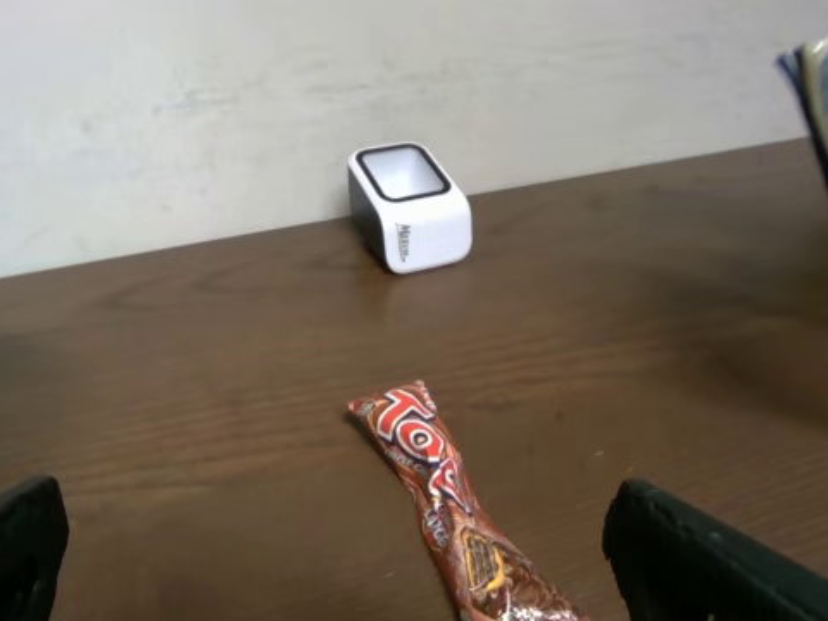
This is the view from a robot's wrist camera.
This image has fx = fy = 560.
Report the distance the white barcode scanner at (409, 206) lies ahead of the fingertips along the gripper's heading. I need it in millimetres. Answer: The approach-axis offset between the TCP and the white barcode scanner at (409, 206) is 416 mm.
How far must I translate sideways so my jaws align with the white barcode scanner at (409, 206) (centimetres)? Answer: The lateral move that lines the hand up with the white barcode scanner at (409, 206) is 6.8 cm to the right.
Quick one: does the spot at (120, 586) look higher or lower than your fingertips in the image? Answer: In the image, the spot at (120, 586) appears lower than the fingertips.
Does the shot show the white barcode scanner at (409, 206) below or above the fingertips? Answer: The white barcode scanner at (409, 206) appears above the fingertips in the shot.
